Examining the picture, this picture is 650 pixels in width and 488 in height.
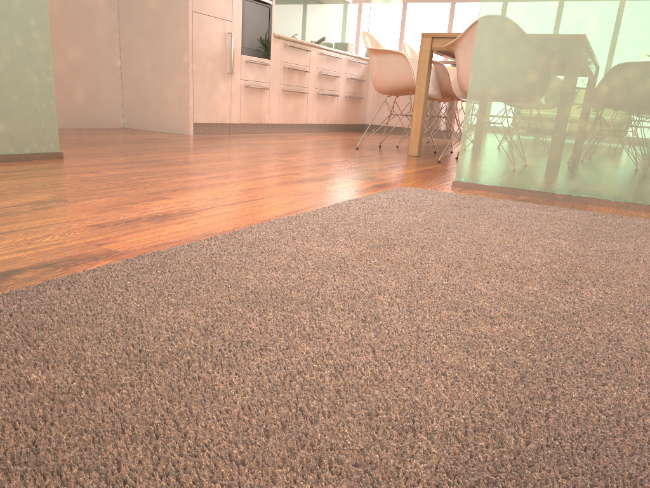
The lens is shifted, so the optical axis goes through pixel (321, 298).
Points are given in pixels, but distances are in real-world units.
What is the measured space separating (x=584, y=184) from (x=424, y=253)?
1.40 metres

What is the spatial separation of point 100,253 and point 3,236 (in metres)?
0.25

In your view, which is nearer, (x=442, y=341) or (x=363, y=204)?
(x=442, y=341)

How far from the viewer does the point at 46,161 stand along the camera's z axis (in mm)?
2385

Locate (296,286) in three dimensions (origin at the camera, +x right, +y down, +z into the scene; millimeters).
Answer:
(-40, -19, 933)

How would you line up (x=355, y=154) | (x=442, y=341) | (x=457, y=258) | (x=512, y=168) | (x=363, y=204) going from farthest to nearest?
(x=355, y=154)
(x=512, y=168)
(x=363, y=204)
(x=457, y=258)
(x=442, y=341)

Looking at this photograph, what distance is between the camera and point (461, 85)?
358 cm

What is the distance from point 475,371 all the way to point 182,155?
2655 millimetres

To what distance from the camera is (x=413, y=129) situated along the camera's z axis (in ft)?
13.1

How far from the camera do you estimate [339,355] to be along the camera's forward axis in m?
0.69

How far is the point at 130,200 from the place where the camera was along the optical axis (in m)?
1.69

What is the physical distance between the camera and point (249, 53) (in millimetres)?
4945

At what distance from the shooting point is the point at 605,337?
0.82 m

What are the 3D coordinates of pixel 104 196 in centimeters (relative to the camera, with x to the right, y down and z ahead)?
(-67, -32, 173)

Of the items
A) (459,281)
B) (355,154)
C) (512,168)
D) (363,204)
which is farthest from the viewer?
(355,154)

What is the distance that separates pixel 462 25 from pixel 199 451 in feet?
41.0

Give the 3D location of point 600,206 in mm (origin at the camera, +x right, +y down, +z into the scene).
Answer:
(1125, -368, 2251)

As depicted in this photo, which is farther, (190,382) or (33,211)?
(33,211)

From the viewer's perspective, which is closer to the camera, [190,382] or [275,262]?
[190,382]

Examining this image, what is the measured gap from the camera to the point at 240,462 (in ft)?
1.58

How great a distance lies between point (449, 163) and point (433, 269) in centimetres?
276

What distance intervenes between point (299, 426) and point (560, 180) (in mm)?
2135

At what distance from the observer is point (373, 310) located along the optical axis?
86cm
